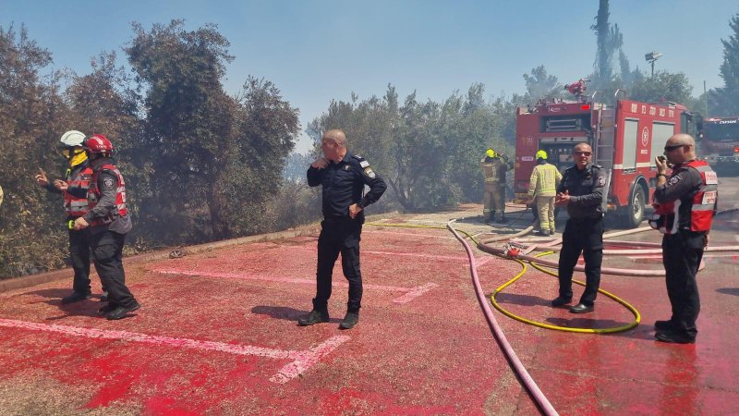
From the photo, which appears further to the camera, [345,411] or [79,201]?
[79,201]

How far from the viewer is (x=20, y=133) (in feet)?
29.6

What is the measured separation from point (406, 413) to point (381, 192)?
2055mm

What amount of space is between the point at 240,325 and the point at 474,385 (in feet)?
7.86

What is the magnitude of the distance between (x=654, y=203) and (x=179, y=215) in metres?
12.7

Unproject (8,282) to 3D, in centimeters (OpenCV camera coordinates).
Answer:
(-479, 99, 599)

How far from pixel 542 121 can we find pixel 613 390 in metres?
9.46

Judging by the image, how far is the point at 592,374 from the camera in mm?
3373

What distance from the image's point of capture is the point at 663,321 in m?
4.33

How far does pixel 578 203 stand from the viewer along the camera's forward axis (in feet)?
15.7

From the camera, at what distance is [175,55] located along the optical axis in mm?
12523

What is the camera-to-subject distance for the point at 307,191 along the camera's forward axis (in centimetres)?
2012

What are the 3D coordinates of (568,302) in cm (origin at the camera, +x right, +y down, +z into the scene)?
(226, 108, 513)

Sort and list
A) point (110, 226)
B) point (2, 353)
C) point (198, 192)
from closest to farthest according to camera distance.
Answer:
point (2, 353) < point (110, 226) < point (198, 192)

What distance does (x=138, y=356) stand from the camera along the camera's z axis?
3.78 m

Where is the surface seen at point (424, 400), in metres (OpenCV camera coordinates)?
(0.37, 1.29, 3.02)

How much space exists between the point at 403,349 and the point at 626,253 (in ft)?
17.8

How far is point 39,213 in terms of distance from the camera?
8.45m

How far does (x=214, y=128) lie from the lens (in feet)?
42.3

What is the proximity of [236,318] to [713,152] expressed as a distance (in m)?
27.4

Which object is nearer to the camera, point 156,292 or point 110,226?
point 110,226

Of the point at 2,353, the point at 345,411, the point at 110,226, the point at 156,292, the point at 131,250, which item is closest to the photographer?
the point at 345,411

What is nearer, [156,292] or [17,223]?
[156,292]
